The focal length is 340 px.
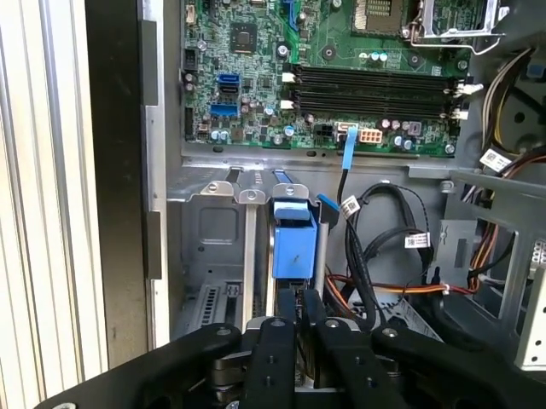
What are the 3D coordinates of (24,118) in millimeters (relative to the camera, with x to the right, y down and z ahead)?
(-220, -80, 294)

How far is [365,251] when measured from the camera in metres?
0.313

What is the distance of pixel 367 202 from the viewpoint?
310 mm

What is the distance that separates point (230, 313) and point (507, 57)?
33.1 cm

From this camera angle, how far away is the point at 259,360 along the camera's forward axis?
9.3 centimetres

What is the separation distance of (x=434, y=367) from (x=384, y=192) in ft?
0.811

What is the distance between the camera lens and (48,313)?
0.334m

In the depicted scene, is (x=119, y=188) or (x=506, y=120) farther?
(x=506, y=120)

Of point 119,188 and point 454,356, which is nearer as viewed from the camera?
point 454,356

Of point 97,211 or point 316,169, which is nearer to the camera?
point 97,211

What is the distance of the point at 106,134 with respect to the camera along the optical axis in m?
0.135

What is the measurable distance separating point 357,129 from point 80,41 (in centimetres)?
24.5

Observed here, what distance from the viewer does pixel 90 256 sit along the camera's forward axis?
1.065 feet

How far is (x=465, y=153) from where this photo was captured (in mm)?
323

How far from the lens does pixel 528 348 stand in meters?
0.187

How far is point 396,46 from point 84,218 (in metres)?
0.322

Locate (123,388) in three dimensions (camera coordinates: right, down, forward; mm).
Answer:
(-38, 46, 85)

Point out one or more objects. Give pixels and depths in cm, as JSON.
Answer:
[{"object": "disk", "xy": [293, 256], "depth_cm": 16.9}]
